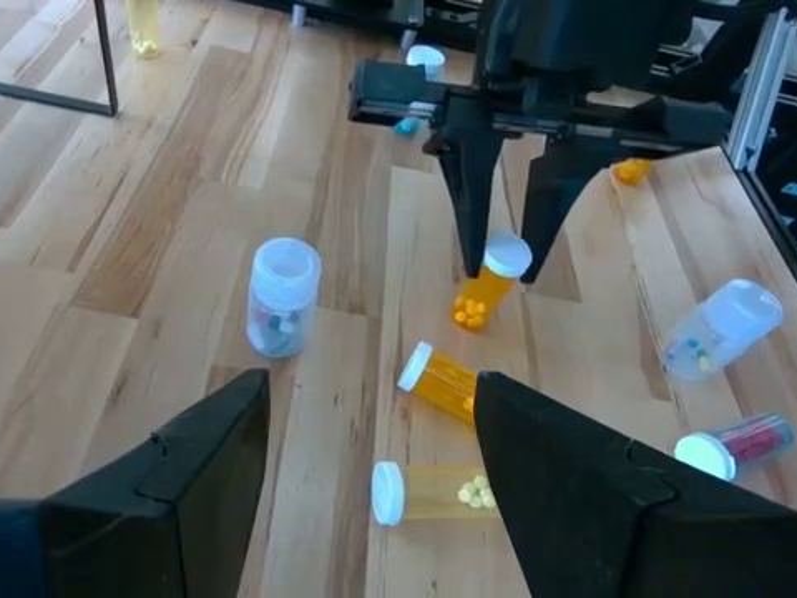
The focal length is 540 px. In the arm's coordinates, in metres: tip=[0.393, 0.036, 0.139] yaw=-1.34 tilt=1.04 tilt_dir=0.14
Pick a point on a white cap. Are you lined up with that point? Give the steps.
White cap: pixel (387, 480)
Where the gripper would land if it went straight down: (303, 576)
Gap right in the picture ~ 0.034 m
Gap up in the picture ~ 0.034 m
Picture right, in the arm's axes = (cos(yaw), sin(yaw)) = (cos(-1.34), sin(-1.34)) = (0.229, -0.973)
Picture up, in the arm's axes = (-sin(yaw), cos(yaw)) = (0.973, 0.229)
Move = gap right * picture right + gap up * picture up = 0.034 * (0.229, -0.973) + 0.034 * (0.973, 0.229) = (0.041, -0.025) m
Target = tip + move = (0.393, 0.036) + (0.041, -0.025) = (0.434, 0.011) m
Distance to move = sqrt(0.041**2 + (-0.025)**2) = 0.048 m
Lined up (within 0.02 m)? 0.048 >= 0.02, so no
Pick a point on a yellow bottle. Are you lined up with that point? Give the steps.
Yellow bottle: pixel (508, 256)
Where the gripper would land if it went straight down: (303, 576)
Gap right in the picture ~ 0.096 m
Gap up in the picture ~ 0.140 m
Picture right, in the arm's axes = (cos(yaw), sin(yaw)) = (cos(-1.34), sin(-1.34)) = (0.229, -0.973)
Picture up, in the arm's axes = (-sin(yaw), cos(yaw)) = (0.973, 0.229)
Move = gap right * picture right + gap up * picture up = 0.096 * (0.229, -0.973) + 0.140 * (0.973, 0.229) = (0.158, -0.061) m
Target = tip + move = (0.393, 0.036) + (0.158, -0.061) = (0.551, -0.025) m
Distance to move = sqrt(0.158**2 + (-0.061)**2) = 0.169 m
Lined up (within 0.02 m)? 0.169 >= 0.02, so no
